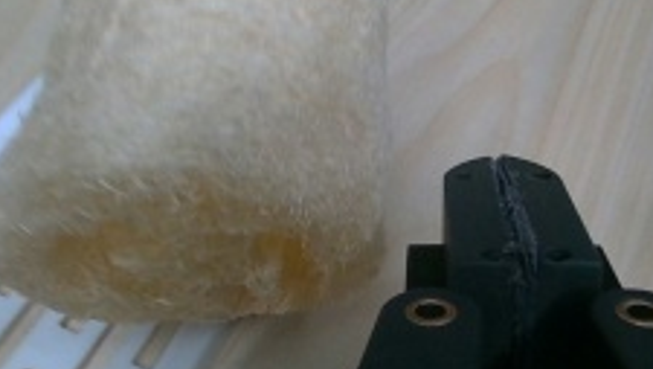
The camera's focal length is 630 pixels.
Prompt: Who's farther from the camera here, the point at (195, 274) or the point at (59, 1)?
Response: point at (59, 1)

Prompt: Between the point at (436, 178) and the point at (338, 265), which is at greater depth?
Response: point at (436, 178)

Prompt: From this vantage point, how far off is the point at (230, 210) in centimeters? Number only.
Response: 9.9

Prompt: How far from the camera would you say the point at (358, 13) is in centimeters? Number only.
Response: 11.6

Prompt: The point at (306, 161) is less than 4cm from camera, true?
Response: No

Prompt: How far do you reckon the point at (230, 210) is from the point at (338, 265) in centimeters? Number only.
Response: 2.4

